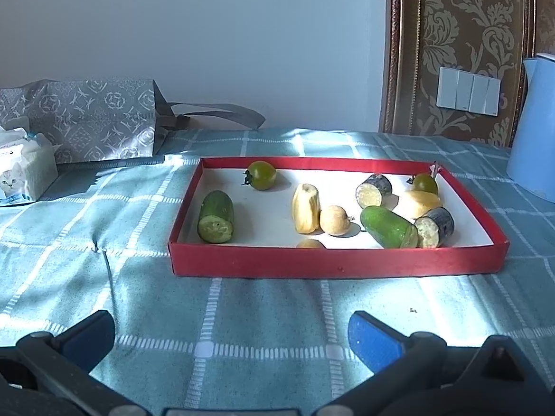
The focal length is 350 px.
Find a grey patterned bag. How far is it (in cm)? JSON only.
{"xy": [96, 119], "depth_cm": 49.4}
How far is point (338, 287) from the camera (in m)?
0.28
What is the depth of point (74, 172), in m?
0.50
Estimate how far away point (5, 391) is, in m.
0.06
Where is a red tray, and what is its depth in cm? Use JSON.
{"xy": [479, 250], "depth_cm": 25.6}
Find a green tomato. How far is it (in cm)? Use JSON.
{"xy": [260, 175], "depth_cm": 40.3}
